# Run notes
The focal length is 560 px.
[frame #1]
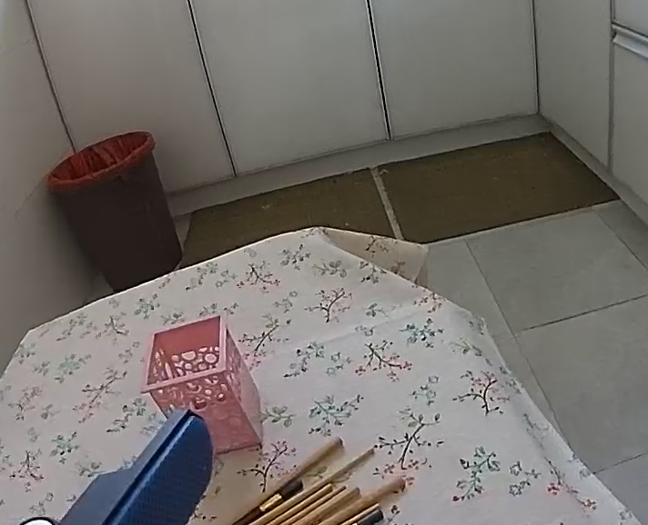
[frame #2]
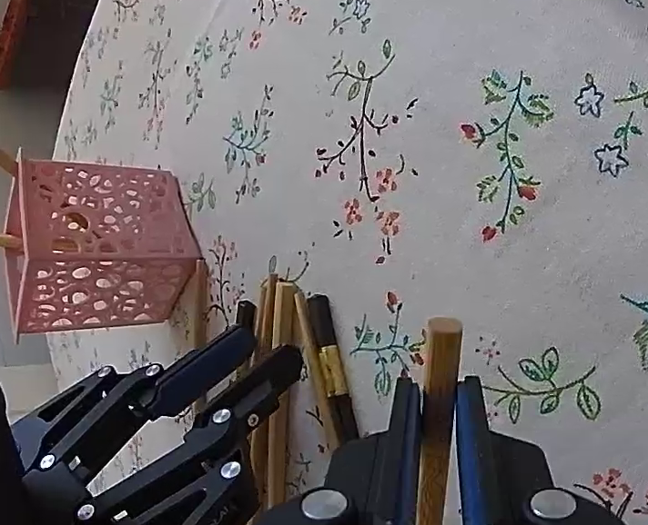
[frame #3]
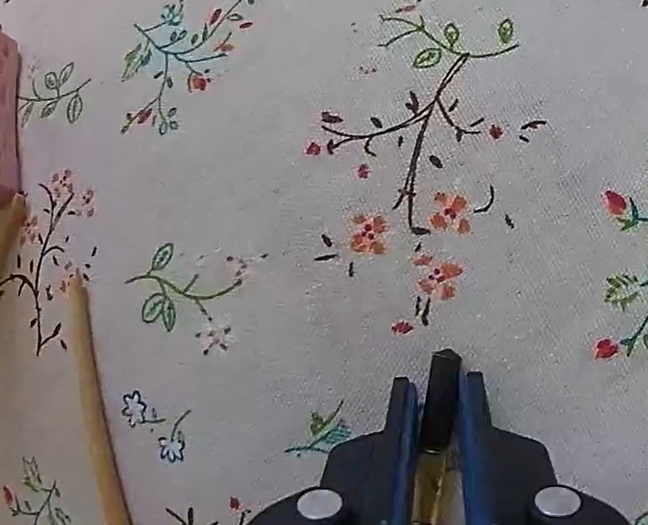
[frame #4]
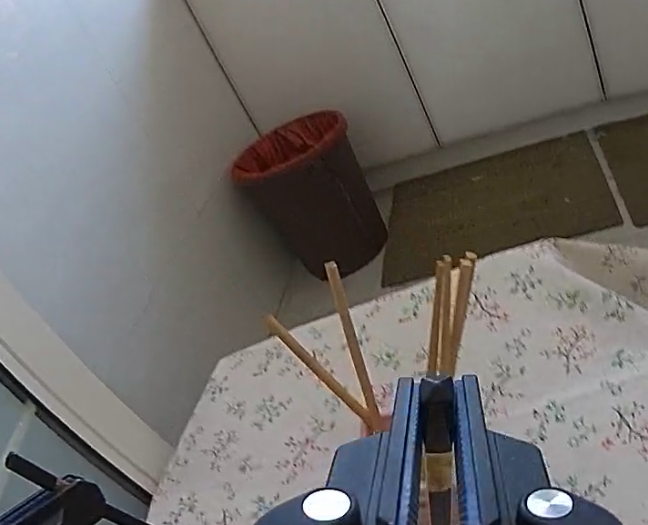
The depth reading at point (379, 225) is 48.7 inches.
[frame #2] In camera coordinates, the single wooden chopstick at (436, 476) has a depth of 4.9 inches.
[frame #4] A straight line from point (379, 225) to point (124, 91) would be 24.2 inches long.
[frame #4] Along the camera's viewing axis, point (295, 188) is 42.5 inches out.
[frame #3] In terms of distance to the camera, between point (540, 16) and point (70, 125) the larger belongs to point (70, 125).
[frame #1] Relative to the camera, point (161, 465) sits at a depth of 3.9 inches.
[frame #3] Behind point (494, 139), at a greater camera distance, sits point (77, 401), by 0.9 inches.
